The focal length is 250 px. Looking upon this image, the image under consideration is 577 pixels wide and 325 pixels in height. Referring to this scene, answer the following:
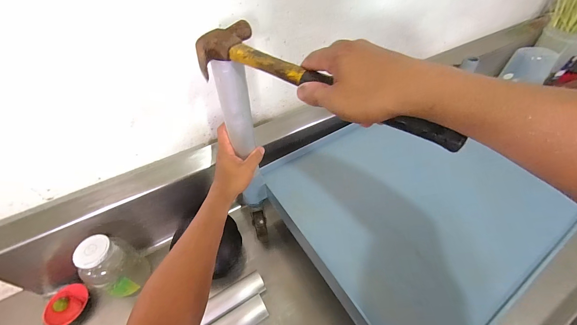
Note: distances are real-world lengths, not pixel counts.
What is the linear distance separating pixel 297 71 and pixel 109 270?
1.866 ft

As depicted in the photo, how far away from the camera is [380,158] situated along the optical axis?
700mm

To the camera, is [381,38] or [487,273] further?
[381,38]

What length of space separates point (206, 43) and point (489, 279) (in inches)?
26.53

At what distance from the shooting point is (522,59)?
1.07 meters

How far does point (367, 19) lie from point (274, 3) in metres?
0.42

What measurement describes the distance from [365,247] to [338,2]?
560mm

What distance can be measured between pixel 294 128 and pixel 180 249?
17.91 inches

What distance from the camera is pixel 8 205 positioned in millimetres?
492

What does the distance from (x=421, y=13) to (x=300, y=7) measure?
0.55 meters

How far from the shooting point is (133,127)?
0.53 m

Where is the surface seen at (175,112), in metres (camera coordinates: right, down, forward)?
(-0.248, -0.110, 0.542)

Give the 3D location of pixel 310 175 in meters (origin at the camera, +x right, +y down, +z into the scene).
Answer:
(0.054, 0.033, 0.618)

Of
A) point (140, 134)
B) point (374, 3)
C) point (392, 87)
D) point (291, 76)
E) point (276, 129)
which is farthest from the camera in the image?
point (374, 3)

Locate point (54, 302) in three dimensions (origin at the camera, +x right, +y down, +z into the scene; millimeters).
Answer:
(-538, 320, 571)

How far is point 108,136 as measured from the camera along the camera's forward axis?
521mm

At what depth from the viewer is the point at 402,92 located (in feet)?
0.69

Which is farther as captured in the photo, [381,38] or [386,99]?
[381,38]

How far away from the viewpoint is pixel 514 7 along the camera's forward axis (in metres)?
1.11

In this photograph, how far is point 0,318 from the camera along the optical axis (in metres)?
0.61

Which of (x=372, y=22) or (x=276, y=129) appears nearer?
(x=276, y=129)

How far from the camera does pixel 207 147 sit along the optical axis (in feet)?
2.07

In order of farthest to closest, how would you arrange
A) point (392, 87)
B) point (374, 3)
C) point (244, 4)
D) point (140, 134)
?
1. point (374, 3)
2. point (140, 134)
3. point (244, 4)
4. point (392, 87)
